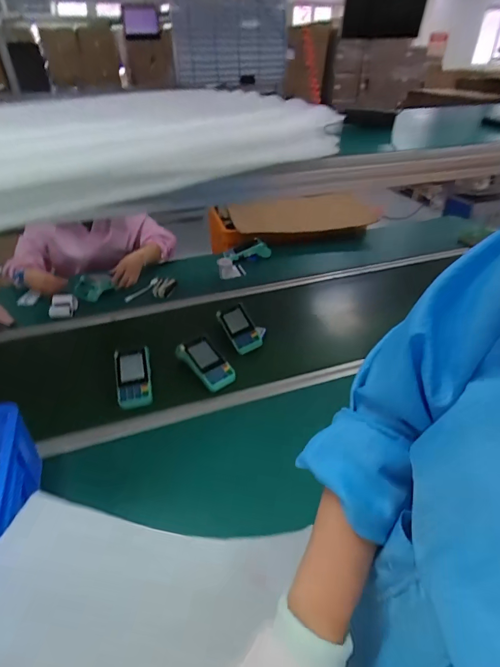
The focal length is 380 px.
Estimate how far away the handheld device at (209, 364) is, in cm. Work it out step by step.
Endpoints: (181, 343), (223, 389)
Actual size ≈ 14.7 cm
Size in pixels = √((223 − 181)² + (389 − 343)²) = 62 px
Distance = focal length × actual size / size in pixels = 380 × 14.7 / 62 = 90.1 cm
